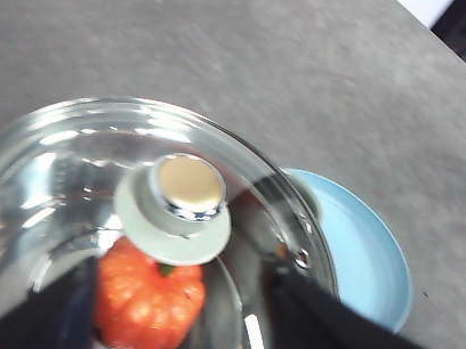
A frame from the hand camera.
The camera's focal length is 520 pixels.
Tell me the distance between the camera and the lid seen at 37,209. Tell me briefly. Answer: Looks like 35.9 centimeters.
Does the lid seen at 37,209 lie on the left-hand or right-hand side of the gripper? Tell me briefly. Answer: From what I can see, left.
